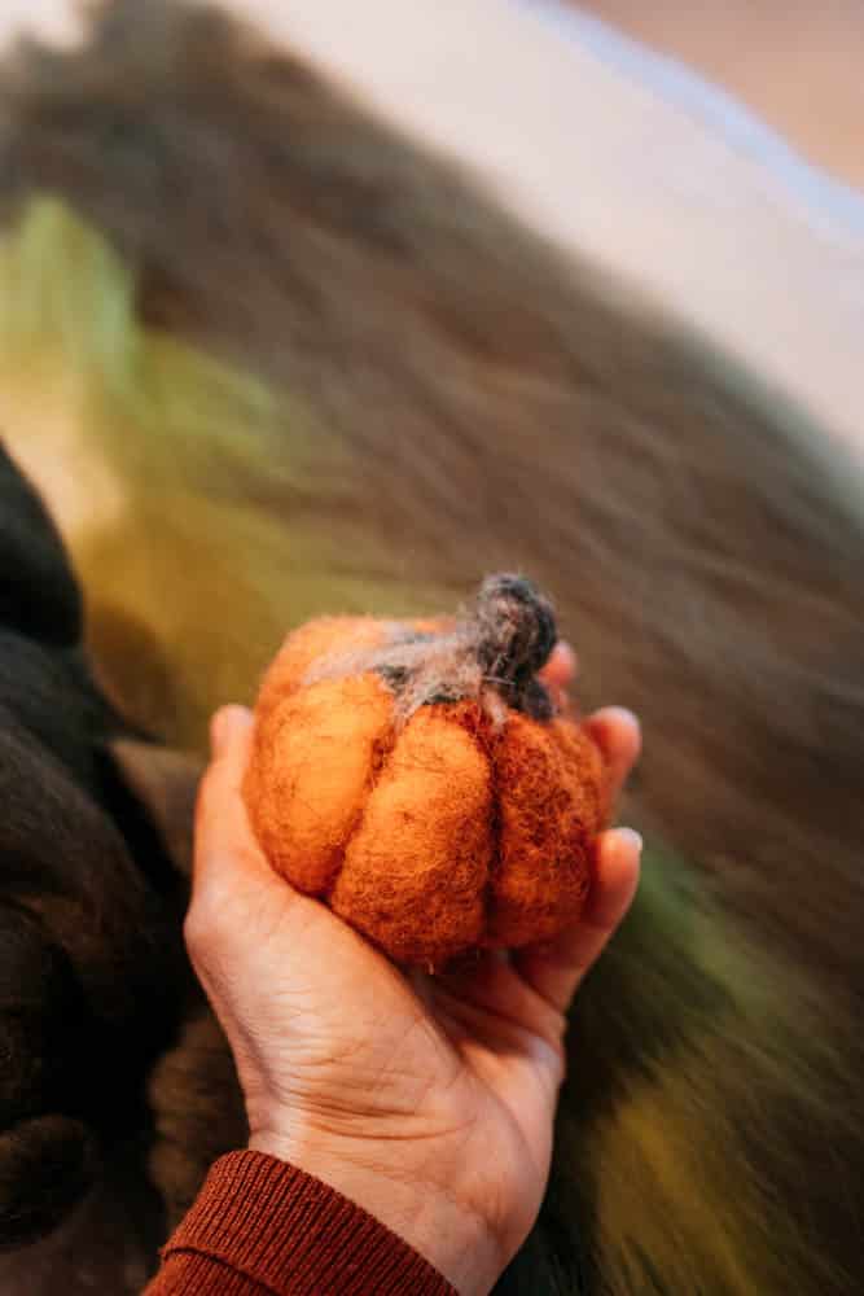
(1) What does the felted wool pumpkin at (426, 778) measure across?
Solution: Around 9.0 centimeters across.
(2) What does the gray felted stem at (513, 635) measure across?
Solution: Around 1.9 centimeters across.
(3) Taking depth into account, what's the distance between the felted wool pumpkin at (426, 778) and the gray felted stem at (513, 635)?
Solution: My estimate is 3.9 centimeters.
